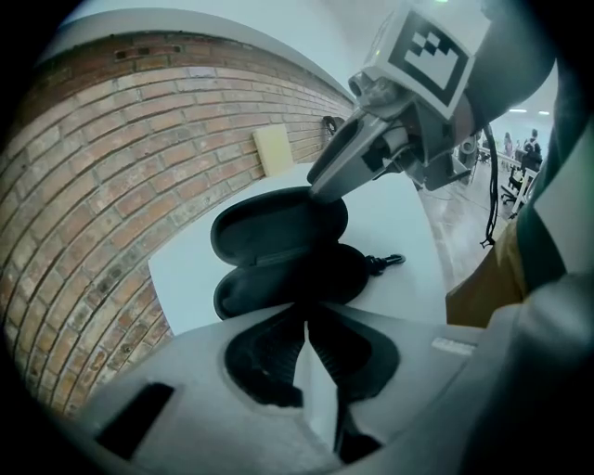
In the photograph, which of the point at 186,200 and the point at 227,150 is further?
the point at 227,150

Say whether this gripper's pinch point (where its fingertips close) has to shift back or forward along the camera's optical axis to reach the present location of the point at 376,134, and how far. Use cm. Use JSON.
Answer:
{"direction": "back", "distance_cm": 2.7}

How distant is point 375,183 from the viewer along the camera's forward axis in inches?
14.05

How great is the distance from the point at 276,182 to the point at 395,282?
1.706ft

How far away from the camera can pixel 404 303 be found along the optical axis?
116 millimetres

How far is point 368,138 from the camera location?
0.088 metres

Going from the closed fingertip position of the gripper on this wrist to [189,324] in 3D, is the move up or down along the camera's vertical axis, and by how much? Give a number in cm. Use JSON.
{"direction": "down", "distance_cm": 6.1}

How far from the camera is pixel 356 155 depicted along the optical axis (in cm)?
9.9

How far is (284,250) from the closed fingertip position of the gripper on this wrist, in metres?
0.069

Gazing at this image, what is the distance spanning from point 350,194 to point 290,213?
0.765 feet

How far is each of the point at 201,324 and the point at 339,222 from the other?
0.211 meters

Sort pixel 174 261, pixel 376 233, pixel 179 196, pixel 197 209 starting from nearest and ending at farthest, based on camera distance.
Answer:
pixel 376 233
pixel 174 261
pixel 179 196
pixel 197 209

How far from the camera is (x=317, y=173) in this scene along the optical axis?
0.155 meters

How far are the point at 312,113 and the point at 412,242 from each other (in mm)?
1229

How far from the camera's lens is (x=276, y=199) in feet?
0.491

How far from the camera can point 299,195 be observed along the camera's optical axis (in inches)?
5.96

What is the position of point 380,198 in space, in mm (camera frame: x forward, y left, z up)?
(286, -180, 82)

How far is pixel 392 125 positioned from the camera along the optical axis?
7.7 cm

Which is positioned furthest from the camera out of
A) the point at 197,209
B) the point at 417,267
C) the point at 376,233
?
the point at 197,209

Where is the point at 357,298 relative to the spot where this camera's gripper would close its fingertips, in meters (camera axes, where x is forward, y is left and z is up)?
(0.030, -0.054, -0.016)

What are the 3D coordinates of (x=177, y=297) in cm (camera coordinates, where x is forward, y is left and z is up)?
(17.0, 19.7, -9.9)

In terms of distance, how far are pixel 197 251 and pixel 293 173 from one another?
482 millimetres

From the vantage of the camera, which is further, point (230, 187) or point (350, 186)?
point (230, 187)

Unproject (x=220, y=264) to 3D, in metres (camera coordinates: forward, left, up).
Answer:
(0.217, 0.137, -0.050)

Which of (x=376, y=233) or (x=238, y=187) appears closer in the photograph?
(x=376, y=233)

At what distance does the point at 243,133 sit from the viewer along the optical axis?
49.2 centimetres

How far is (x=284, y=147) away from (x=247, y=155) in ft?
0.607
